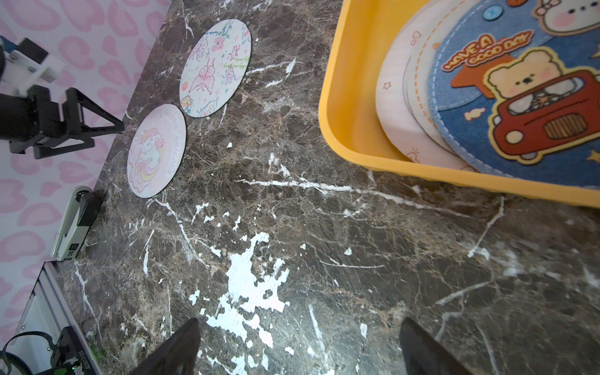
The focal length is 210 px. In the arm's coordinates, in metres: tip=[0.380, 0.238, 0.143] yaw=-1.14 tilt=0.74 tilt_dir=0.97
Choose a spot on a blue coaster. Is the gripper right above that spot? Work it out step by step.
Blue coaster: pixel (515, 73)
Where the gripper would land: (359, 261)
Error right in the image ≈ 0.132 m
Error up in the image ≈ 0.148 m
Image right, in the arm's axes = (cos(yaw), sin(yaw)) = (cos(-1.14), sin(-1.14)) = (0.418, -0.909)
Image up, in the arm's axes = (-sin(yaw), cos(yaw)) = (0.909, 0.418)
Move = error right × image right + error up × image up = 0.132 × (0.418, -0.909) + 0.148 × (0.909, 0.418) = (0.190, -0.058) m
New position = tip + move = (0.380, 0.238) + (0.190, -0.058) = (0.570, 0.180) m
Length of the move = √(0.190² + (-0.058)²) = 0.199 m
Lined up (within 0.02 m)? 0.199 ≥ 0.02, so no
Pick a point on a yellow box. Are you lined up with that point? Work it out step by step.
Yellow box: pixel (372, 20)
Where the gripper would land: (359, 261)
Error right in the image ≈ 0.025 m
Error up in the image ≈ 0.248 m
Image right, in the arm's axes = (cos(yaw), sin(yaw)) = (cos(-1.14), sin(-1.14)) = (0.418, -0.909)
Image up, in the arm's axes = (-sin(yaw), cos(yaw)) = (0.909, 0.418)
Move = error right × image right + error up × image up = 0.025 × (0.418, -0.909) + 0.248 × (0.909, 0.418) = (0.236, 0.081) m
New position = tip + move = (0.380, 0.238) + (0.236, 0.081) = (0.616, 0.319) m
Length of the move = √(0.236² + 0.081²) = 0.250 m
Lined up (within 0.02 m)? 0.250 ≥ 0.02, so no
